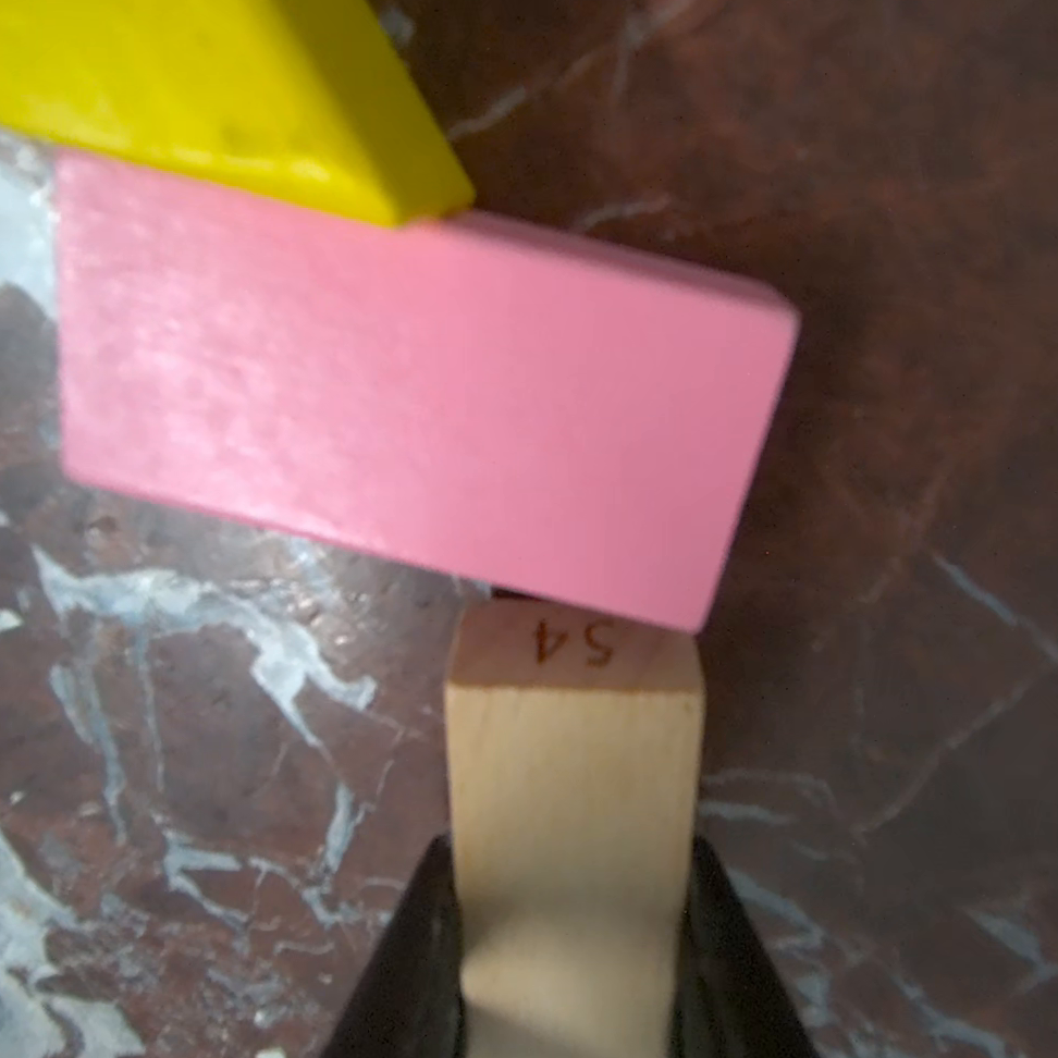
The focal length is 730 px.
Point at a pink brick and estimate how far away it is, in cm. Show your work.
Location: (413, 411)
Endpoints: (58, 294), (755, 465)
Apparent span = sqrt((755 - 58)**2 + (465 - 294)**2) = 718 px
Real span ~ 6.1 cm
Depth = focal length * real span / apparent span = 730 * 6.1 / 718 = 6.2 cm
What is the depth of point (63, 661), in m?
0.09
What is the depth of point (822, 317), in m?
0.07
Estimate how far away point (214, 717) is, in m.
0.09
